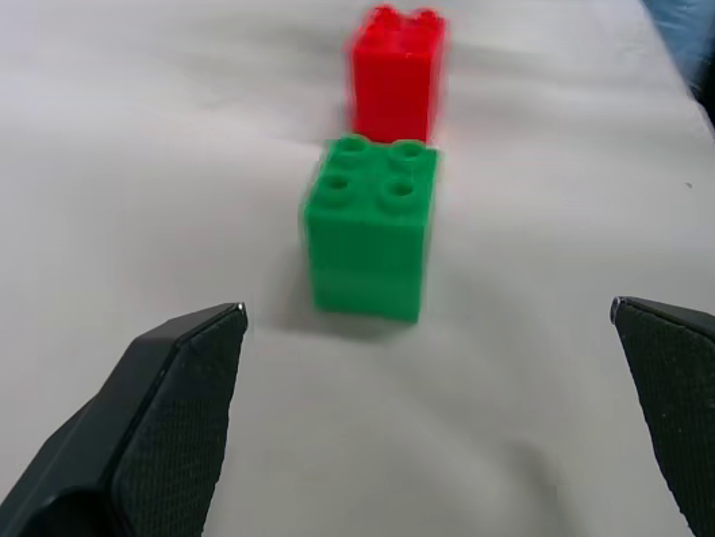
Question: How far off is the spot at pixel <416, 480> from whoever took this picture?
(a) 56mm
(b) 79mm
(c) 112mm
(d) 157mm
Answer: (c)

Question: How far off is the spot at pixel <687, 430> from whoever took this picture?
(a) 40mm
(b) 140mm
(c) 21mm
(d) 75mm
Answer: (d)

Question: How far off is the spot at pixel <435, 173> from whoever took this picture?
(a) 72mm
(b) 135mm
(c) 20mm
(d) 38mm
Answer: (b)

